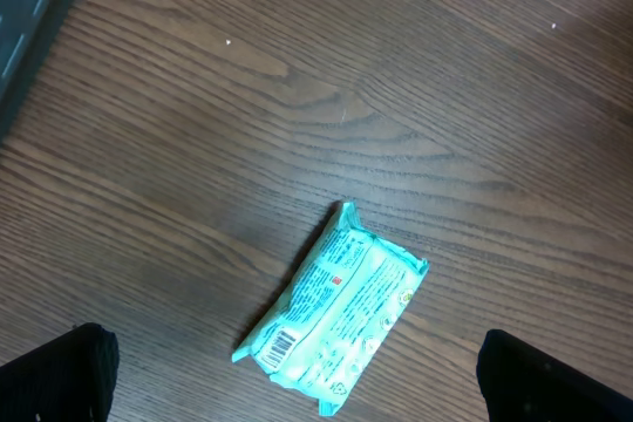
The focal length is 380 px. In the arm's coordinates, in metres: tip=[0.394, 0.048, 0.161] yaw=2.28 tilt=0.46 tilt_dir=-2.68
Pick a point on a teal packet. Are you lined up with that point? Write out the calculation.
Teal packet: at (312, 344)
Spot straight below the gripper: (262, 259)
Gap right in the picture ≈ 0.032 m
Gap up in the picture ≈ -0.052 m
Picture right, in the arm's axes = (cos(yaw), sin(yaw)) = (cos(2.28), sin(2.28)) = (-0.651, 0.759)
Picture up, in the arm's axes = (-sin(yaw), cos(yaw)) = (-0.759, -0.651)
Move = gap right * picture right + gap up * picture up = 0.032 * (-0.651, 0.759) + (-0.052) * (-0.759, -0.651) = (0.019, 0.058) m
Goal = tip + move = (0.394, 0.048) + (0.019, 0.058) = (0.413, 0.106) m
Distance to move = sqrt(0.019^2 + 0.058^2) = 0.061 m
Lined up (within 0.02 m)? 0.061 >= 0.02, so no
